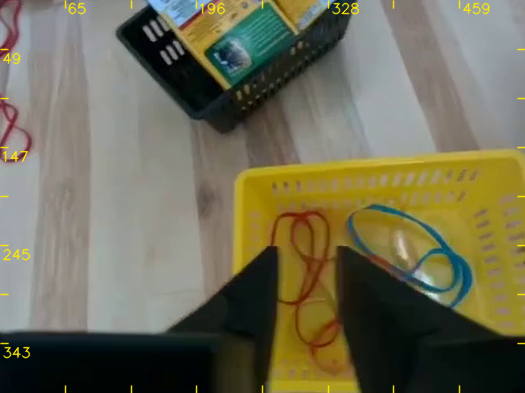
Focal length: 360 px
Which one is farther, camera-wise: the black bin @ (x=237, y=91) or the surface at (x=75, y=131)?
The surface at (x=75, y=131).
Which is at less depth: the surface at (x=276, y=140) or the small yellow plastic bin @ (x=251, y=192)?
The small yellow plastic bin @ (x=251, y=192).
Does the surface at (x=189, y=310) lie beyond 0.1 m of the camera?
Yes.
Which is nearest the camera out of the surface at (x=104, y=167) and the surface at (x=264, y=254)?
The surface at (x=264, y=254).
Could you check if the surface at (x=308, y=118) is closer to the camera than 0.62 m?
Yes.
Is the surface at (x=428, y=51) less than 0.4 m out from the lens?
Yes.
